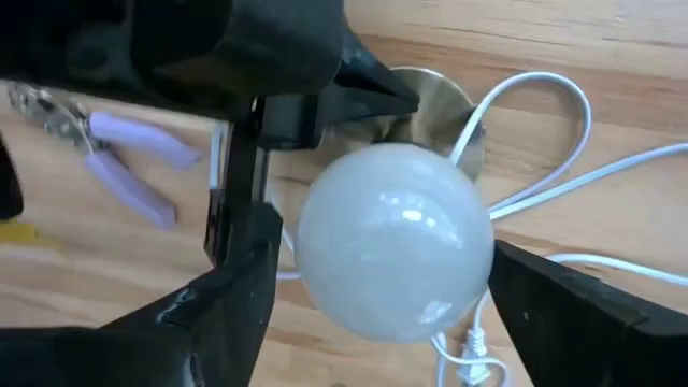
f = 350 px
### how far the globe located at 389,239 from gripper fingers
0.8 inches.

